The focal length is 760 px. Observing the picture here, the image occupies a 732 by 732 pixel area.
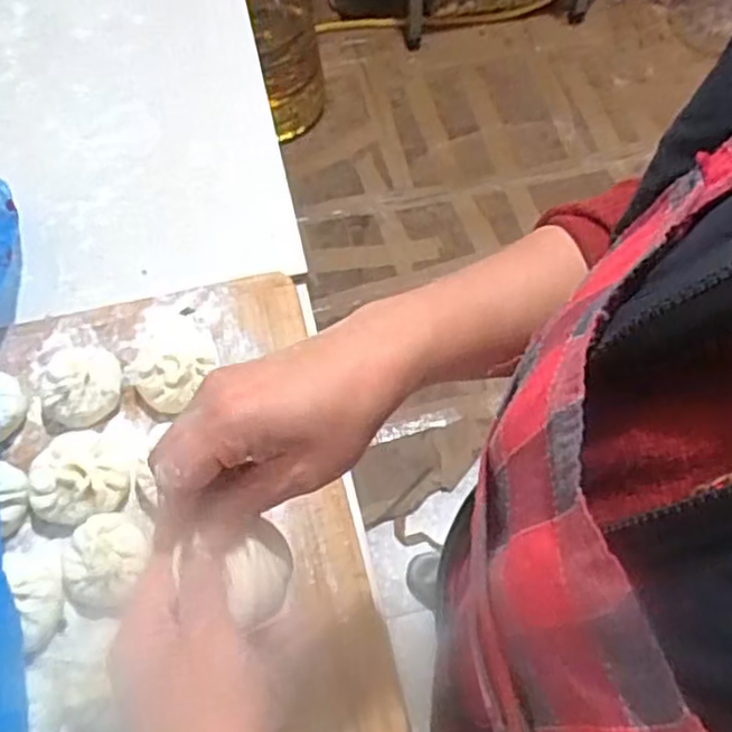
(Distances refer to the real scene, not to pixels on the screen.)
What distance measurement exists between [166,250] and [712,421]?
60.5 centimetres

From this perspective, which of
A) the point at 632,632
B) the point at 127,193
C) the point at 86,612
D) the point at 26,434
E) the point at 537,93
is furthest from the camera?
the point at 537,93

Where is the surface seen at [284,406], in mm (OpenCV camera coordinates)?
(-33, 17, 316)

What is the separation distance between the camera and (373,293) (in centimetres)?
169.1

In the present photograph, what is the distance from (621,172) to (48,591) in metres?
1.652

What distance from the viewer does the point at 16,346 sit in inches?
26.69

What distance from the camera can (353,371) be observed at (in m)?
0.336

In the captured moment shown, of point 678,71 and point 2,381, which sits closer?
point 2,381

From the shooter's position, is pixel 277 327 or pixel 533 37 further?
pixel 533 37

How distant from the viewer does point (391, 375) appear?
34.1cm

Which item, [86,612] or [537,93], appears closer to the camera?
[86,612]

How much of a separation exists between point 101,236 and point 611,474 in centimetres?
63.3

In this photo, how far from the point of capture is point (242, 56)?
2.777ft

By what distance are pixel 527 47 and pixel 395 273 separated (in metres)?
0.782

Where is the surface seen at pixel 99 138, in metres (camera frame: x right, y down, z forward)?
(-0.279, -0.238, 0.811)

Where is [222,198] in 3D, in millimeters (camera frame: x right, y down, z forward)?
(-141, -164, 757)

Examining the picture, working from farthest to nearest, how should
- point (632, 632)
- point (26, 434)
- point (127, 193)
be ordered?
point (127, 193) > point (26, 434) > point (632, 632)

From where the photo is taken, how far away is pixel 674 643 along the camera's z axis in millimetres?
179

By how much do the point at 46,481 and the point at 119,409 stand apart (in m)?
0.089

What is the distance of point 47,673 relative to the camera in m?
0.551

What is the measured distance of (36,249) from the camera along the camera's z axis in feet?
2.394

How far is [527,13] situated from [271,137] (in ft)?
5.050

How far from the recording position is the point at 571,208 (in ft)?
1.340
